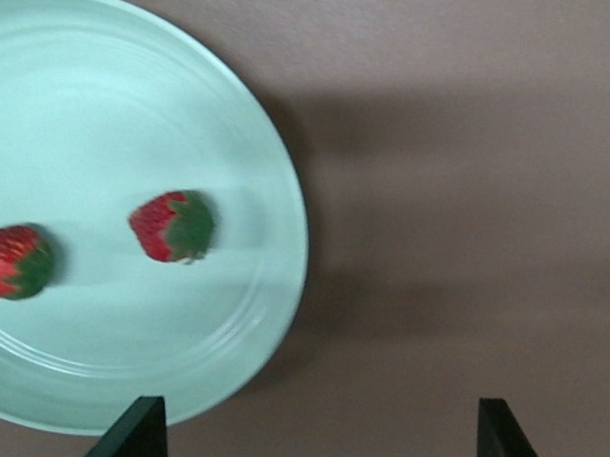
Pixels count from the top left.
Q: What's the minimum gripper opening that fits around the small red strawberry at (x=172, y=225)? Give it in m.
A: 0.031 meters
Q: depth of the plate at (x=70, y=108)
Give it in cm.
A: 22.5 centimeters
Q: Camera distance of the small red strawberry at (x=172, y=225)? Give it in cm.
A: 21.7 centimeters
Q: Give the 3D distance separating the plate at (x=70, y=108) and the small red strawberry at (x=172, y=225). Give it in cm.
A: 7.0 centimeters
